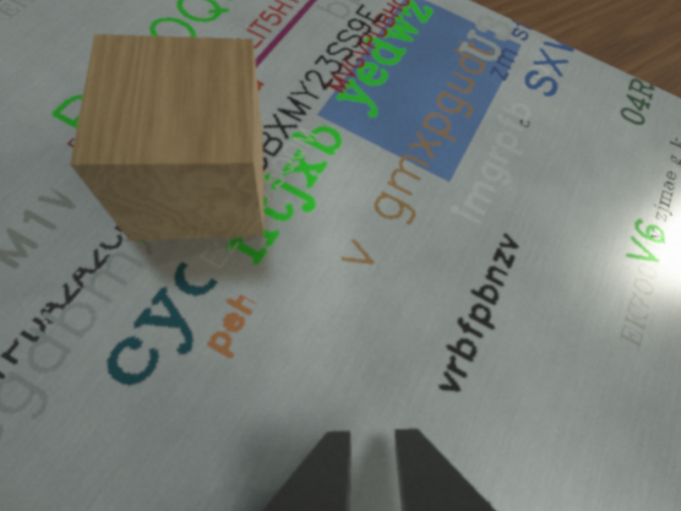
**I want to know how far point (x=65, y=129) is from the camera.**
0.164 m

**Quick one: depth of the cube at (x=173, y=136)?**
0.116 m

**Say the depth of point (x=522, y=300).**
0.154 m

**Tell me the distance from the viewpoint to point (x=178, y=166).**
0.114 m

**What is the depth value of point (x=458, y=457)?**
0.133 m

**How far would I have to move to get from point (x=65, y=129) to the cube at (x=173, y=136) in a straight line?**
0.074 m

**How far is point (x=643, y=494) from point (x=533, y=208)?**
0.097 m

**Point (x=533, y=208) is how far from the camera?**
0.169 m

